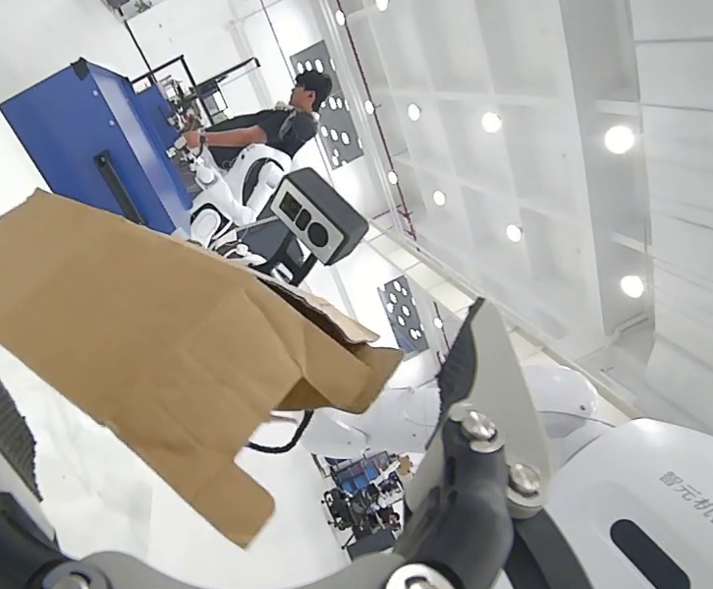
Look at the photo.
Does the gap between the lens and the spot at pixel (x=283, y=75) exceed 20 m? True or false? false
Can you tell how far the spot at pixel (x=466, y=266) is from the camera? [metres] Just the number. 7.19
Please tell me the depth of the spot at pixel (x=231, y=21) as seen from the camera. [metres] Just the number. 6.20
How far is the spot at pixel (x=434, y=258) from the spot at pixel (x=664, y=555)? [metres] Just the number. 7.32
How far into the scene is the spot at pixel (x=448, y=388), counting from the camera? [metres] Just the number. 0.12
